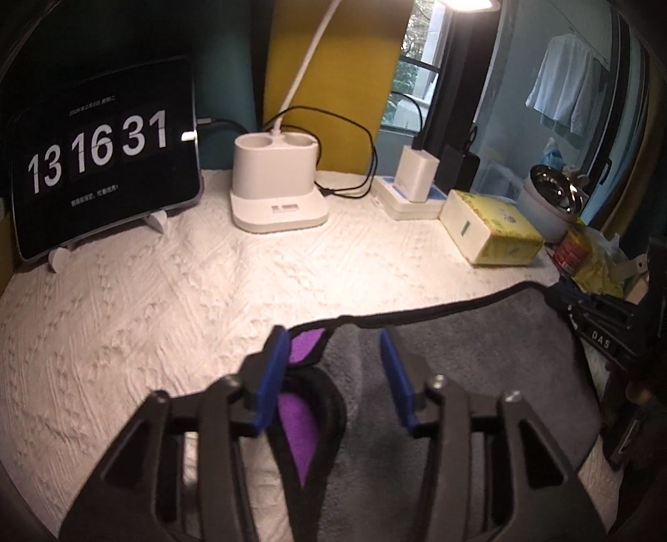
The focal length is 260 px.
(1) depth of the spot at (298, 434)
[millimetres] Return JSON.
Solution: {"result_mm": 117}
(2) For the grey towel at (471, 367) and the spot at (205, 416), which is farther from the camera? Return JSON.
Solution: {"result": "grey towel at (471, 367)"}
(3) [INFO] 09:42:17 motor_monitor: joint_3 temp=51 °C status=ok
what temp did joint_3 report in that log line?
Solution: 51 °C
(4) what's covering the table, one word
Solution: Cloth
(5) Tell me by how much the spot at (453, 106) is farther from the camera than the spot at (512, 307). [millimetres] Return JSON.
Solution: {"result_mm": 164}
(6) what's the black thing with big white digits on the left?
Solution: It's a tablet-like screen on a stand showing a clock.
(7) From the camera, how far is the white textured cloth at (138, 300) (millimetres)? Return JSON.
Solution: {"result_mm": 155}
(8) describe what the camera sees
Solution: A two-jaw gripper with blue-lined fingers is over a grey towel with black edging on a white-covered table, with a clock screen, a white lamp base, a charger and a yellow box behind it near a window.
